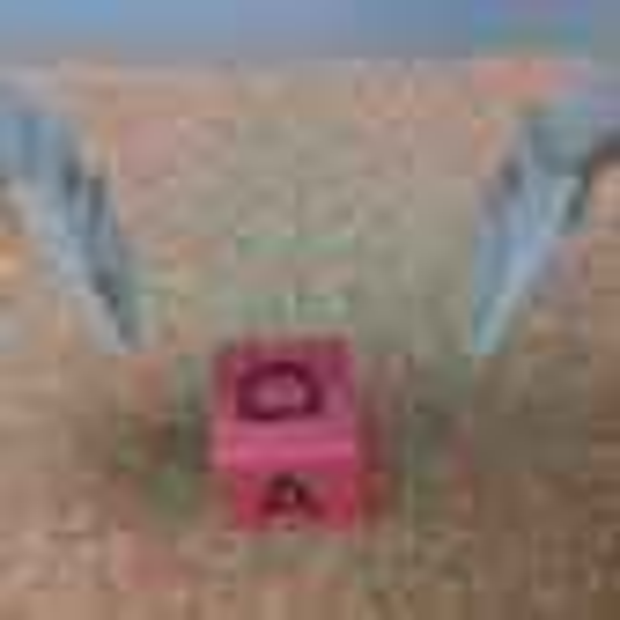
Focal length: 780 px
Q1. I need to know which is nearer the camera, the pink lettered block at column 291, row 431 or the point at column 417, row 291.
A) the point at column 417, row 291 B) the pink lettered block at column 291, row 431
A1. B

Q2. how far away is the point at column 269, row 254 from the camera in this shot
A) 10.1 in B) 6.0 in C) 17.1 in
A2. A

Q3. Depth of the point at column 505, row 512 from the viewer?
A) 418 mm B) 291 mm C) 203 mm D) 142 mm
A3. C

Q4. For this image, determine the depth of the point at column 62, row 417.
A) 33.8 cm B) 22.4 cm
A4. B

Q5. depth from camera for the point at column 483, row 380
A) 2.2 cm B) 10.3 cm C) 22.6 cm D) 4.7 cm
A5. C

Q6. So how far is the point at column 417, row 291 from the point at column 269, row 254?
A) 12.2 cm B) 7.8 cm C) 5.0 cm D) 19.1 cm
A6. C

